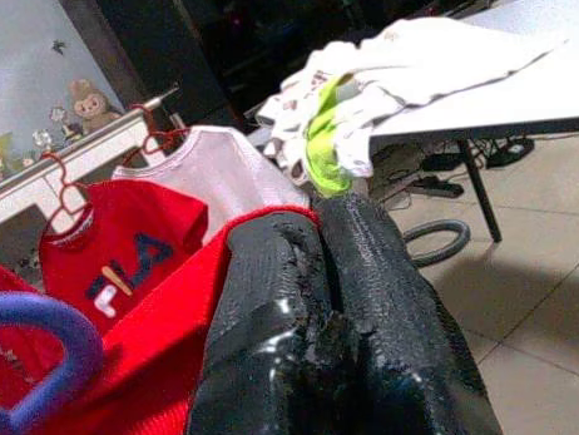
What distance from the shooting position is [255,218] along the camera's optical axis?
8.4 centimetres

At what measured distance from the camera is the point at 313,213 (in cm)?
9.0

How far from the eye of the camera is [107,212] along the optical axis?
0.99m

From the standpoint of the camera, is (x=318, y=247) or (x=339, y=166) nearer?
(x=318, y=247)

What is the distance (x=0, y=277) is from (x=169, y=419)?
88.0 centimetres

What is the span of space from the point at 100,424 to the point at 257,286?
5.7cm

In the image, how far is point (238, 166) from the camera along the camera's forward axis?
1045 millimetres

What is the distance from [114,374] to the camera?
9.8cm

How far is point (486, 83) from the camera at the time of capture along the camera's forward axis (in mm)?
671

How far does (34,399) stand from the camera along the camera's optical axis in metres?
0.11

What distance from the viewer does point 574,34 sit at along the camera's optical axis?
66.8cm

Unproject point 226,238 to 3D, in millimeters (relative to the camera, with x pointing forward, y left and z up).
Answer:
(87, 11, -4)

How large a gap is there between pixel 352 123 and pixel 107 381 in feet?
2.26

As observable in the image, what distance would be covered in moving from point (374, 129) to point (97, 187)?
1.843 ft

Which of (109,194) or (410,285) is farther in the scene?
(109,194)

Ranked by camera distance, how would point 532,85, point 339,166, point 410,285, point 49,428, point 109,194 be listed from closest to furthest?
point 410,285 → point 49,428 → point 532,85 → point 339,166 → point 109,194

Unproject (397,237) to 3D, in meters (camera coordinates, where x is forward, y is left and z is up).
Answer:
(0.083, -0.018, -0.003)

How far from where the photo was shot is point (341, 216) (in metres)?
0.09

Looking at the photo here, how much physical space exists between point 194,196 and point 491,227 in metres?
0.89

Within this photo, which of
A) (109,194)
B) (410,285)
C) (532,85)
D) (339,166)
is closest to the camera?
(410,285)

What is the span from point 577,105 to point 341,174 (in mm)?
358

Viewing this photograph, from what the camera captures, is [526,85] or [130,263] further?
[130,263]

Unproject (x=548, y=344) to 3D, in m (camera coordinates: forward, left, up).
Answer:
(1.095, -0.554, -0.270)
